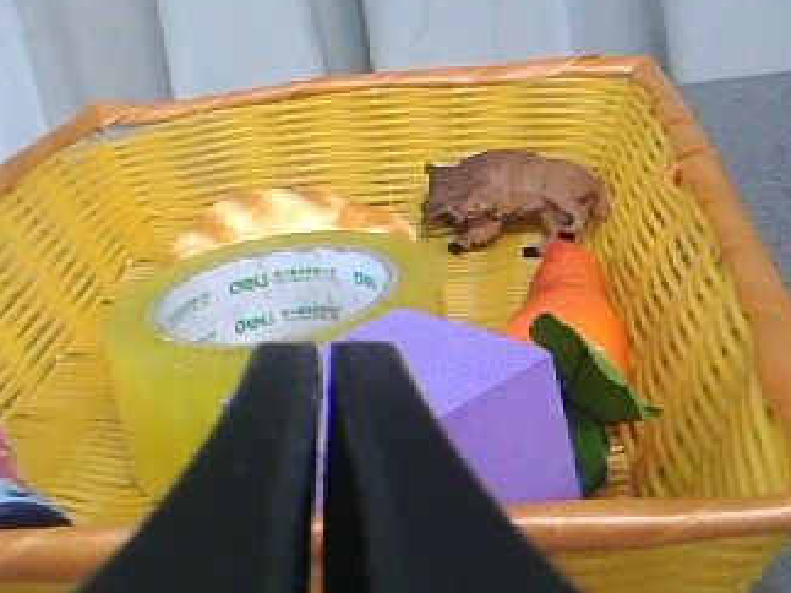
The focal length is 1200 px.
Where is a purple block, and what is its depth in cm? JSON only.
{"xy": [491, 390], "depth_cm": 27.6}
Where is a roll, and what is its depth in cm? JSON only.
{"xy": [187, 324], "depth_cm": 40.7}
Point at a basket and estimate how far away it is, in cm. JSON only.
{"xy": [89, 207], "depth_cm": 55.2}
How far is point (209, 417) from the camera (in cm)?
34.0
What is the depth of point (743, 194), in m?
0.556
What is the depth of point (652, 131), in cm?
48.6
